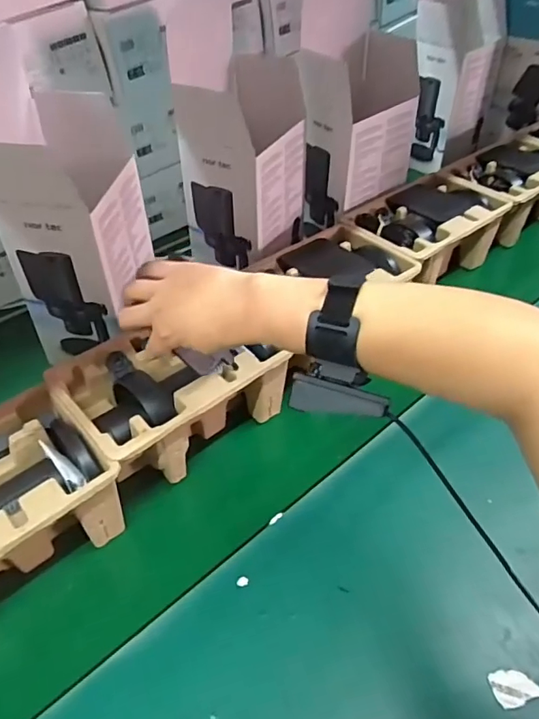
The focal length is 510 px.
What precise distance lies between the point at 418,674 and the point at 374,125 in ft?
2.151

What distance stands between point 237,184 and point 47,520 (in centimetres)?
44.9

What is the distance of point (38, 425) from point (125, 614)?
0.217 m

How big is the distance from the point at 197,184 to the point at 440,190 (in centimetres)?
38.4

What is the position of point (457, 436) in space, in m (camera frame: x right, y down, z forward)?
(0.196, 0.080, 0.542)

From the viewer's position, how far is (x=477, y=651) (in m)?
0.437

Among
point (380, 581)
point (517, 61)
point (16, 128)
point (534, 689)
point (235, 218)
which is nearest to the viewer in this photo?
point (534, 689)

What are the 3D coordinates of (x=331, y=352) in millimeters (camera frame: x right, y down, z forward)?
(41, -5, 347)

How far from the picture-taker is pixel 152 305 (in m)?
0.413

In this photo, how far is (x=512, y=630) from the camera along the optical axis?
44.1 cm

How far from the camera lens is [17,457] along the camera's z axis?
1.559ft

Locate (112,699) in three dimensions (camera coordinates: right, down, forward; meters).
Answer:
(-0.121, 0.261, 0.396)

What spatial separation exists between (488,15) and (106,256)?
3.044ft

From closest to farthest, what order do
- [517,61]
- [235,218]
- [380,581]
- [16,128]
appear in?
[380,581] → [16,128] → [235,218] → [517,61]

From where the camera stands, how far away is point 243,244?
0.703 m

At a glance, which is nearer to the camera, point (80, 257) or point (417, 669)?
point (417, 669)

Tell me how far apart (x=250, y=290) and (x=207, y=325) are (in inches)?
1.92

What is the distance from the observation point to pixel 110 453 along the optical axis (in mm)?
445

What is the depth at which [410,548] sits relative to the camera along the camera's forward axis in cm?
48.1

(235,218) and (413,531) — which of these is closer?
(413,531)

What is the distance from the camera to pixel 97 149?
644mm

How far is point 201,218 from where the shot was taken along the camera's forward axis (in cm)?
70.6

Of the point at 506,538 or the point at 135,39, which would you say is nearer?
the point at 506,538
